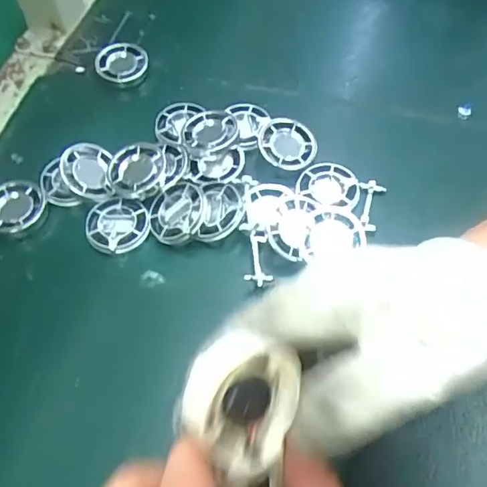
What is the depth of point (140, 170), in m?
0.321
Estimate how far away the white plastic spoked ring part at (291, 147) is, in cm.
34.5
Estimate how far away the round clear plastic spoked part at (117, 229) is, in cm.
31.8
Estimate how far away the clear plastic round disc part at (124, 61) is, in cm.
39.8
